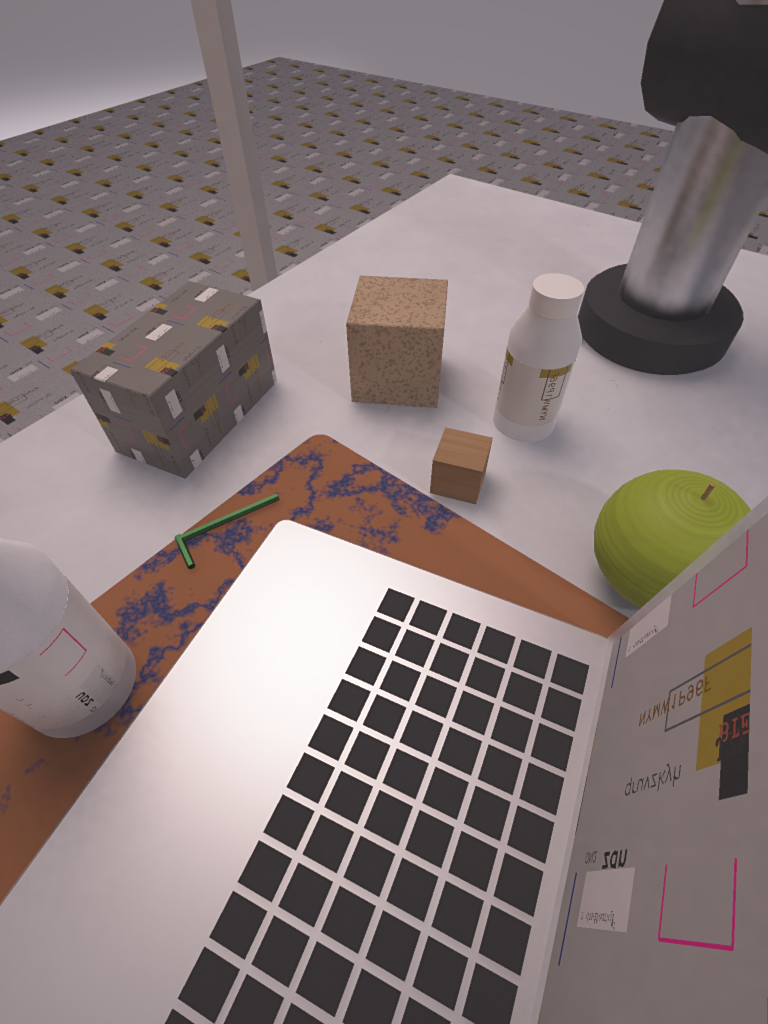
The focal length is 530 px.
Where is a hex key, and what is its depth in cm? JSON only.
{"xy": [216, 524], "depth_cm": 34.0}
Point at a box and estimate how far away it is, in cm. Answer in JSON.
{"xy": [180, 376], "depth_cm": 33.2}
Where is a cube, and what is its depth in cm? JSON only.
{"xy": [460, 465], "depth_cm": 33.2}
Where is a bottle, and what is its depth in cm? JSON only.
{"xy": [539, 359], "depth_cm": 33.6}
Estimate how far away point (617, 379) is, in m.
0.435
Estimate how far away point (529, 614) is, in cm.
28.9
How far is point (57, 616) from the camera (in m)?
0.215
